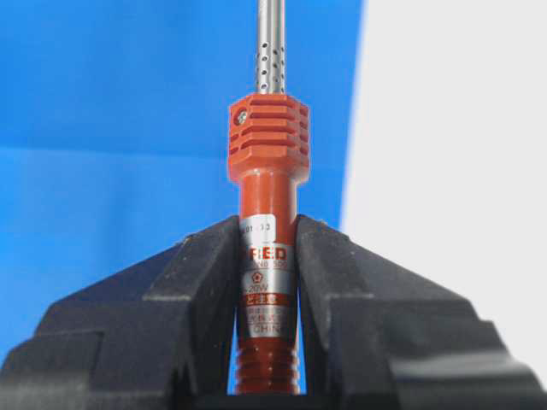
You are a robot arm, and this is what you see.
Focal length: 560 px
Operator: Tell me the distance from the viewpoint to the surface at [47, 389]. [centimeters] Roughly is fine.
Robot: ~7 centimeters
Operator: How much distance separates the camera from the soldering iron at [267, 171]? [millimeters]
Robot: ~153 millimeters
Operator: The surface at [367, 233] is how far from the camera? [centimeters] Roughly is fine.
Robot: ~25 centimeters
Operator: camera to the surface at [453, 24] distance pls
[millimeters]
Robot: ~259 millimeters
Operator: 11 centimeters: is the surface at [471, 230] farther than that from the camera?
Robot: yes
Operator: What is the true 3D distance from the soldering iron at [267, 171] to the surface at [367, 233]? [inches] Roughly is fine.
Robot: ~4 inches
